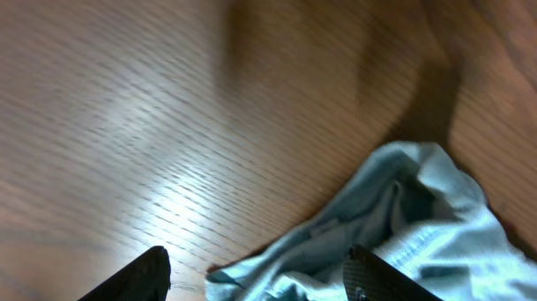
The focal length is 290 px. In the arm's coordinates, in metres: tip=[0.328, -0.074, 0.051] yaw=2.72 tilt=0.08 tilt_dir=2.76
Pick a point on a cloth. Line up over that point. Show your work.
Cloth: at (408, 210)
Where the gripper would land: (246, 171)
Offset right in the image ≈ 0.090 m
Offset up in the image ≈ -0.022 m
Image right, in the arm's axes = (cos(yaw), sin(yaw)) = (cos(2.72), sin(2.72)) = (-0.912, 0.409)
Image up, in the arm's axes = (-sin(yaw), cos(yaw)) = (-0.409, -0.912)
Move = offset right · image right + offset up · image up = 0.090 · (-0.912, 0.409) + (-0.022) · (-0.409, -0.912) = (-0.073, 0.057) m
Goal = tip + move = (0.328, -0.074) + (-0.073, 0.057) = (0.255, -0.017) m
Length of the move = √((-0.073)² + 0.057²) = 0.093 m
Lined up to begin with (within 0.02 m)? 0.093 ≥ 0.02, so no
